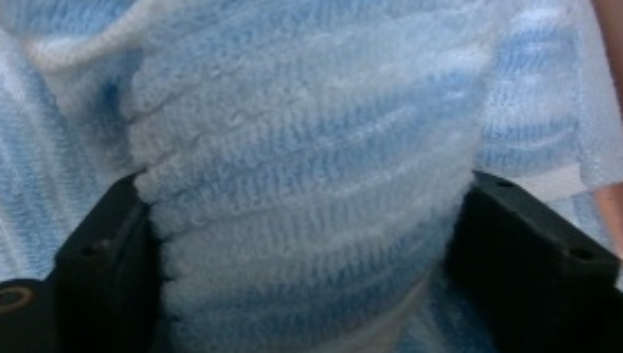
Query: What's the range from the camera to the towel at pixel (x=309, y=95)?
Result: Approximately 7.5 cm
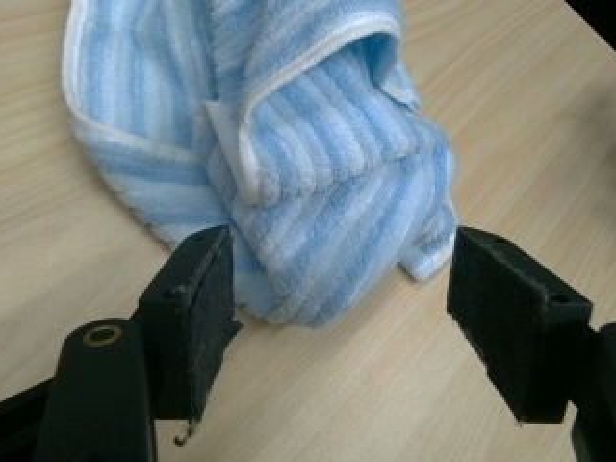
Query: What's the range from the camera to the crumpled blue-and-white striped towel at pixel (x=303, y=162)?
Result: Approximately 13.3 cm
